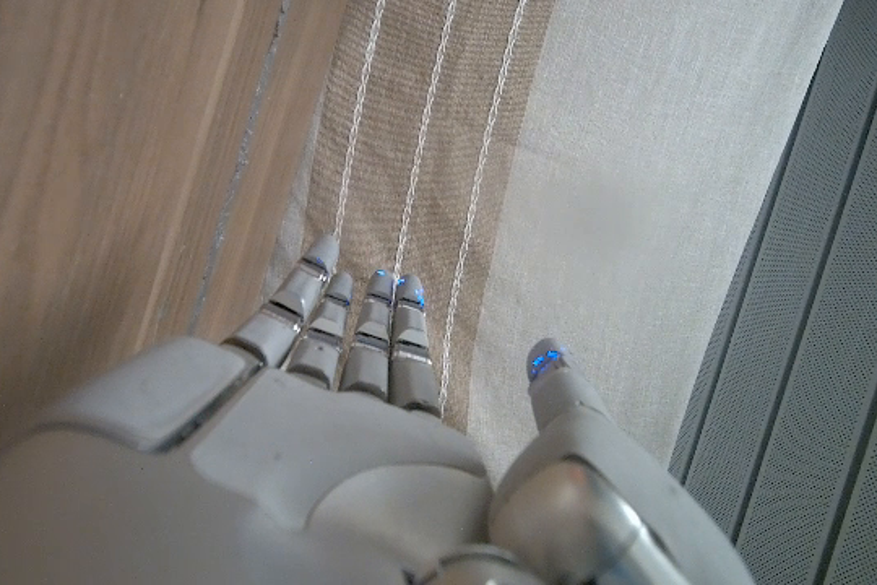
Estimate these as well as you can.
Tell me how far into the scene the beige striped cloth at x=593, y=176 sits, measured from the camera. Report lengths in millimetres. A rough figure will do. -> 625
